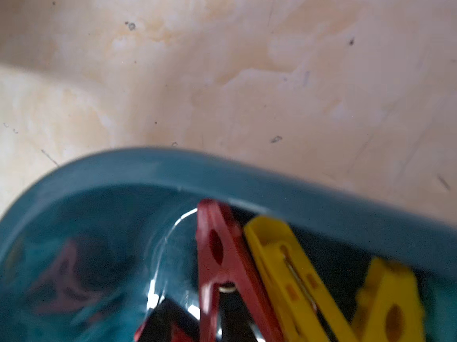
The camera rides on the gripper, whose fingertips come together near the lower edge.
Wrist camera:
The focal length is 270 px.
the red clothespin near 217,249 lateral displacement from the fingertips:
0.5 cm to the right.
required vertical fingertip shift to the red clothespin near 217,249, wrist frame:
2.3 cm up.
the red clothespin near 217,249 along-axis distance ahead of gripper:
1.5 cm.
